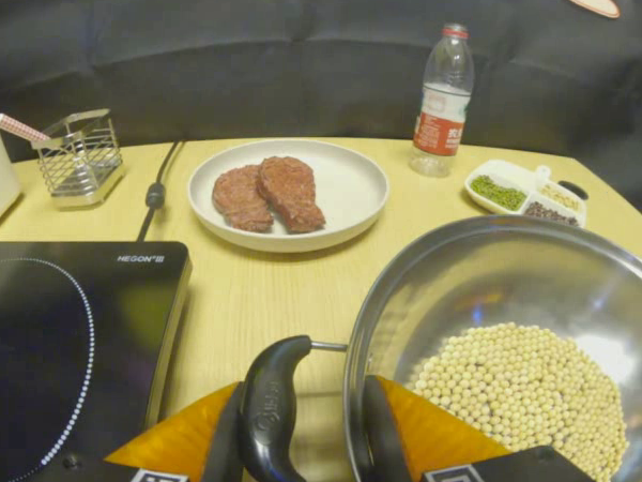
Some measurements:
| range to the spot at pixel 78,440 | 10.6 centimeters |
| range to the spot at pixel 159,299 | 18.7 centimeters |
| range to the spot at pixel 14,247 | 20.5 centimeters |
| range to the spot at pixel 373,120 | 53.5 centimeters |
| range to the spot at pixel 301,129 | 53.4 centimeters |
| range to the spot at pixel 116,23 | 34.8 centimeters |
